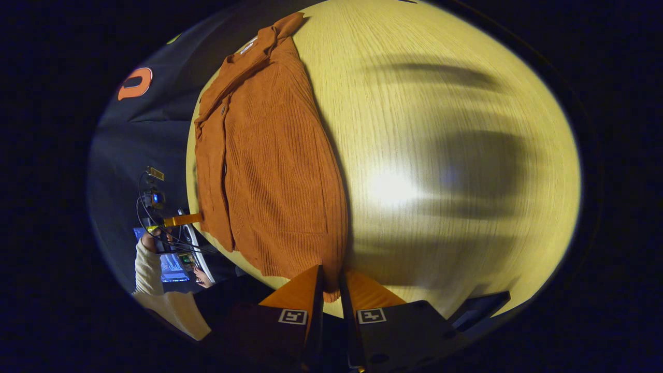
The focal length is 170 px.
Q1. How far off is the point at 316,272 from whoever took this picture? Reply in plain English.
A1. Seen from the camera, the point at 316,272 lies at a depth of 11.8 cm.

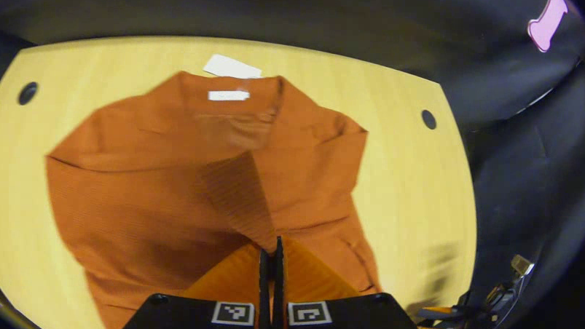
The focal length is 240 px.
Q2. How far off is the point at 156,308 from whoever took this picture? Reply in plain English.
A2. Seen from the camera, the point at 156,308 lies at a depth of 5.6 cm.

